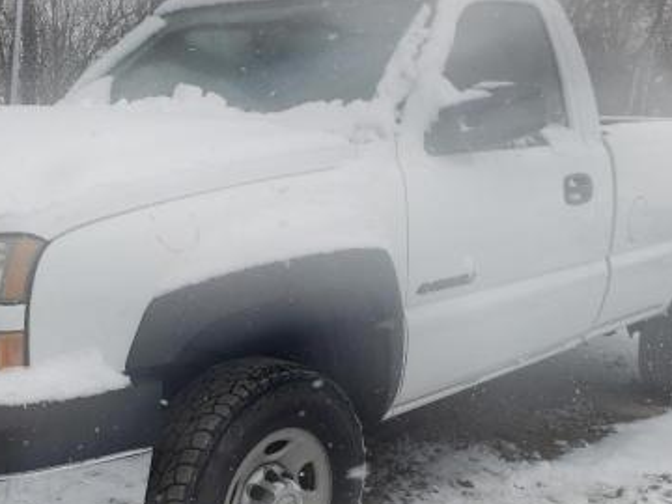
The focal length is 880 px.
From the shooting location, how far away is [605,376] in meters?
5.30

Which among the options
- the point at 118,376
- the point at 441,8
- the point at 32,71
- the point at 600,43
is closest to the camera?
the point at 118,376

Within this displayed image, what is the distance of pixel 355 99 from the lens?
291 centimetres

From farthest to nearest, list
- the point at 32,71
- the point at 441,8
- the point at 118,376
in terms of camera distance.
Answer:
the point at 32,71 → the point at 441,8 → the point at 118,376

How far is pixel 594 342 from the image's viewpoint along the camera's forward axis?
607 centimetres

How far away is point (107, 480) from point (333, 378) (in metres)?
0.92

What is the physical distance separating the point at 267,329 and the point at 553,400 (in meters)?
2.81

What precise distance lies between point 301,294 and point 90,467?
74cm

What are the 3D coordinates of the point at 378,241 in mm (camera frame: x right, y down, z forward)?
(117, -27, 2550)

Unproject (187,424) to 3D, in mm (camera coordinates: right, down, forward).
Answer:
(-362, 422, 2103)

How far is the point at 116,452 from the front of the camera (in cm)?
193

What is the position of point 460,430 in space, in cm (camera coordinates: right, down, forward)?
(58, 85, 419)

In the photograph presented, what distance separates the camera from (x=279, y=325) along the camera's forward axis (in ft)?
7.86

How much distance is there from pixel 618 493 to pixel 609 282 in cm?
87

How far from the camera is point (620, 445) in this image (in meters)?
4.11

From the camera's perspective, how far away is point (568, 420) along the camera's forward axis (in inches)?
176

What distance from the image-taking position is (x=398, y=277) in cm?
265

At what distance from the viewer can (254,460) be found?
90.3 inches

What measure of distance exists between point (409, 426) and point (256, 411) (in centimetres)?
212

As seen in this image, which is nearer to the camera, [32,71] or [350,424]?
[350,424]

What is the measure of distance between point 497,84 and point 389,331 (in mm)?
892

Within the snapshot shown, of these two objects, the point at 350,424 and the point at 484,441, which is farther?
the point at 484,441

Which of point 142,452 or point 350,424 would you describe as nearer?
point 142,452
